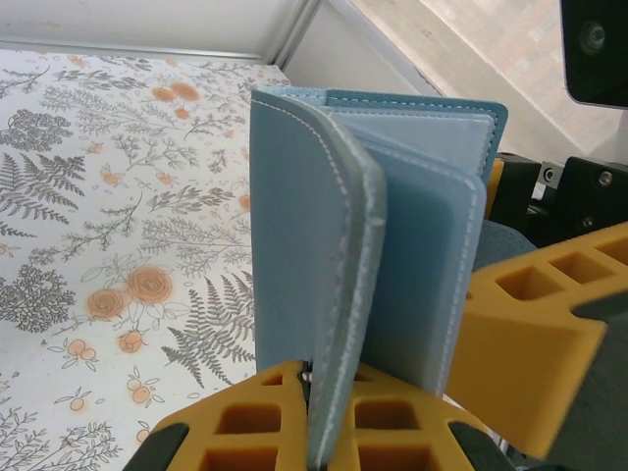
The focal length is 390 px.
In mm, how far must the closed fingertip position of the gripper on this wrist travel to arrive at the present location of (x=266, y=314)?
28

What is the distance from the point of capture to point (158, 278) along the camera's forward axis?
364 millimetres

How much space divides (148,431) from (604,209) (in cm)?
31.2

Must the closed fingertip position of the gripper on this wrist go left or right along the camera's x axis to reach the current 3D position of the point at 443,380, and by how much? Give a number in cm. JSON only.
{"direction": "right", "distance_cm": 2.2}

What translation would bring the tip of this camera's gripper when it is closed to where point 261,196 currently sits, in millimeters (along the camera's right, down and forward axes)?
(-15, -45, 12)

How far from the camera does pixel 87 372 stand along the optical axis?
0.945 feet

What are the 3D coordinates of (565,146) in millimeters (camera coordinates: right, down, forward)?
(407, -142, 608)

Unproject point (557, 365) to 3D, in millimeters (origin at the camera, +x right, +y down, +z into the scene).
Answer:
(47, 24, 72)

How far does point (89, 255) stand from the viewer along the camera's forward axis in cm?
34.2

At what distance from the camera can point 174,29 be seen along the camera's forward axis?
0.634 meters

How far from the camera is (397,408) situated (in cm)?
7.0

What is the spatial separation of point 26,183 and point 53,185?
20mm

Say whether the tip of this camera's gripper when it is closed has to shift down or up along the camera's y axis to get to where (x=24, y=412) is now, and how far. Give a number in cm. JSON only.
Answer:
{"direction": "down", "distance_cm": 8.3}

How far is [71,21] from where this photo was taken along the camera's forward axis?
0.518 m

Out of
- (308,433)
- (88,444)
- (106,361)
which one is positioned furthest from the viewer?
(106,361)

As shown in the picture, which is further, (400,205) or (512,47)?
(512,47)

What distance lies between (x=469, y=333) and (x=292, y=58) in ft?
2.826

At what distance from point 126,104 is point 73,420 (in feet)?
1.213

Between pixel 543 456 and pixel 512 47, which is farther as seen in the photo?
pixel 512 47

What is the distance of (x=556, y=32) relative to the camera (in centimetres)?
57.4

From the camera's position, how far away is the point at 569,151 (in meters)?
0.607

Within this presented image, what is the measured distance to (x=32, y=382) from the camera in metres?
0.268

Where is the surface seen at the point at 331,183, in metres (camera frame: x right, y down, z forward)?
(0.003, -0.008, 0.062)

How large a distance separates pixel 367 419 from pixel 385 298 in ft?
0.074

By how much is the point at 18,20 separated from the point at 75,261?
363 mm

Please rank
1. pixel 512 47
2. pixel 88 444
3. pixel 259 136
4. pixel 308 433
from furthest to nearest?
pixel 512 47 > pixel 88 444 > pixel 259 136 > pixel 308 433
